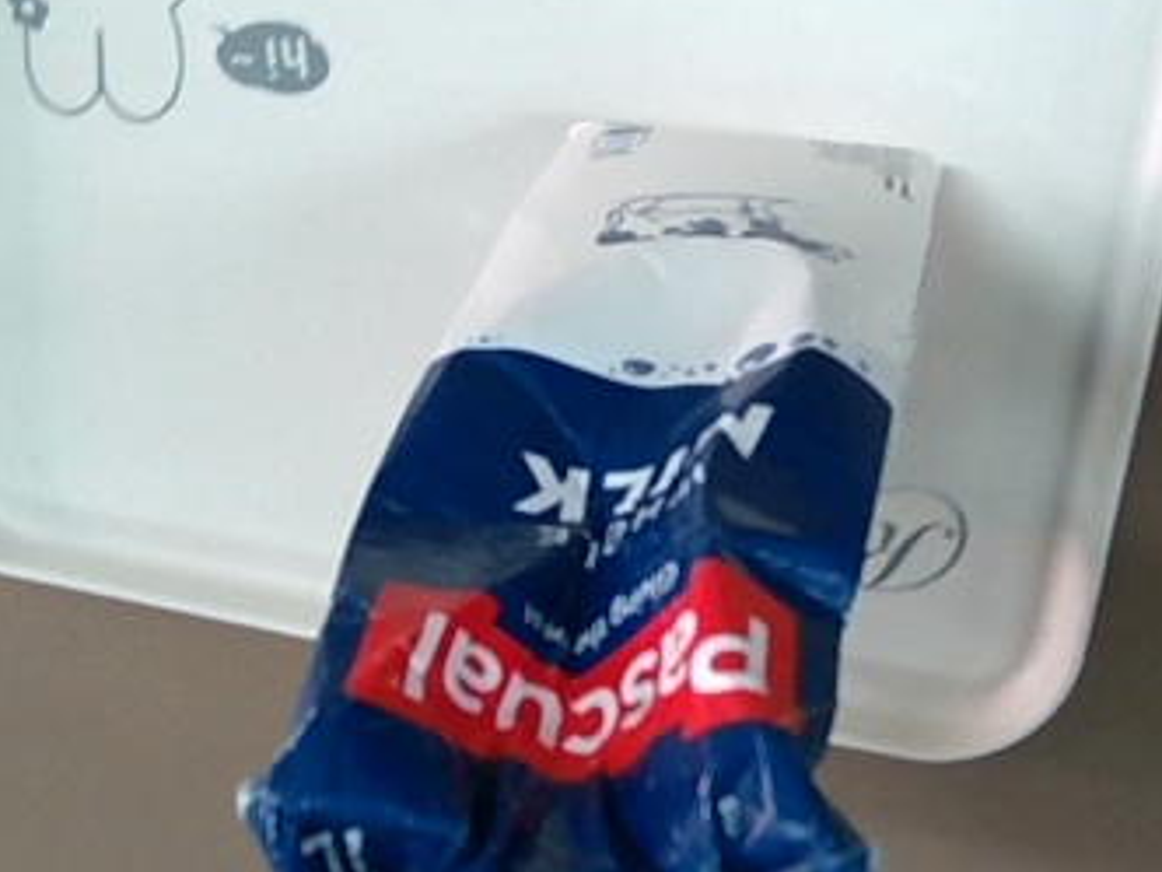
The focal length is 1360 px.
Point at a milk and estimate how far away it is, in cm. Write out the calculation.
Location: (635, 611)
Endpoints: (313, 664), (835, 717)
Span in pixels = √((835 − 313)² + (717 − 664)²) = 525 px
Real span ≈ 5.1 cm
Depth = focal length × real span / span in pixels = 1360 × 5.1 / 525 = 13.2 cm
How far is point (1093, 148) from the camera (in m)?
0.281
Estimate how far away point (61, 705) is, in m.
0.385
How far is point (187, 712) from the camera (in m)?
0.375
